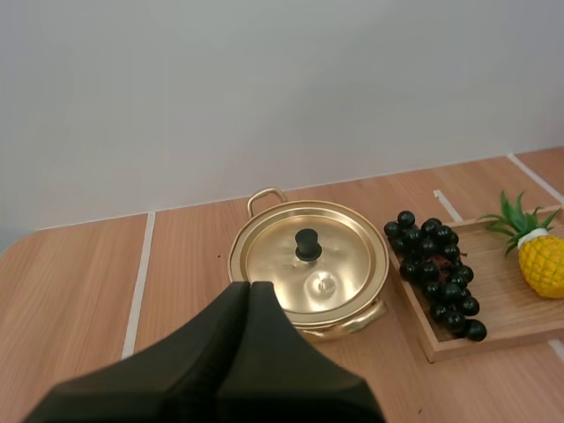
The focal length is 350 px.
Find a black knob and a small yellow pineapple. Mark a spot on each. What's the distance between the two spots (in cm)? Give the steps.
Black knob: at (308, 251), depth: about 35.2 cm
Small yellow pineapple: at (541, 250), depth: about 36.3 cm
Offset across the image: about 24.9 cm
Depth offset = 36.3 - 35.2 = 1.1 cm
Total distance = sqrt(offset across the image^2 + depth offset^2) = sqrt(24.9^2 + 1.1^2) = 24.9 cm
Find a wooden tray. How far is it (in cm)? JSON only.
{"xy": [517, 317], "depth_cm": 36.3}
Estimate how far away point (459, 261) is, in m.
0.39
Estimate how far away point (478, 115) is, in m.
0.53
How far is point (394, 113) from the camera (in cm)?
49.9
